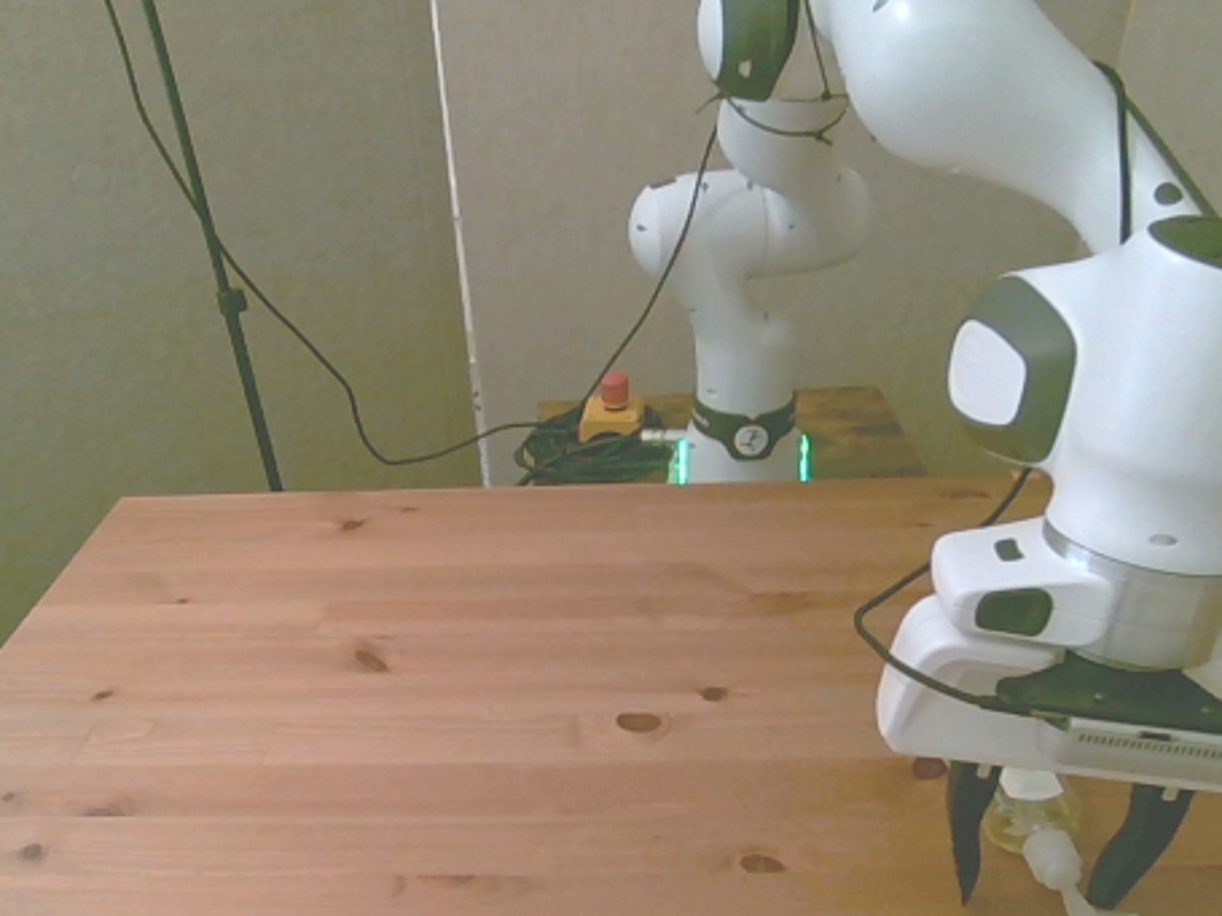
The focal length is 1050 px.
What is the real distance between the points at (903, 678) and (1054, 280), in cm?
19.6
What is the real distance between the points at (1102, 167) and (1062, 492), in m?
0.23
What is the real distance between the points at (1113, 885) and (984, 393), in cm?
26.7
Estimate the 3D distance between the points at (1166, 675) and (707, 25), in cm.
53.9
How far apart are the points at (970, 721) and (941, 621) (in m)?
0.06
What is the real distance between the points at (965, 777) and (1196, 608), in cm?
14.2
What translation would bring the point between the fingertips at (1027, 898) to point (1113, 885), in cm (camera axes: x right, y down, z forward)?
3.6, -1.4, -2.2
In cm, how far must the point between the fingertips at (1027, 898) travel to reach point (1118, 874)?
5.0
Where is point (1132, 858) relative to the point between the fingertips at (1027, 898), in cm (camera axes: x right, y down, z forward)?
3.9, -3.1, -3.4
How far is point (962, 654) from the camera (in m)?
0.49
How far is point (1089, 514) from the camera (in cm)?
45.2
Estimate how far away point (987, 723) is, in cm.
50.9
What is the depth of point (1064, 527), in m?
0.46
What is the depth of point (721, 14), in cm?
72.9
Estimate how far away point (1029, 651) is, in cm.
47.8
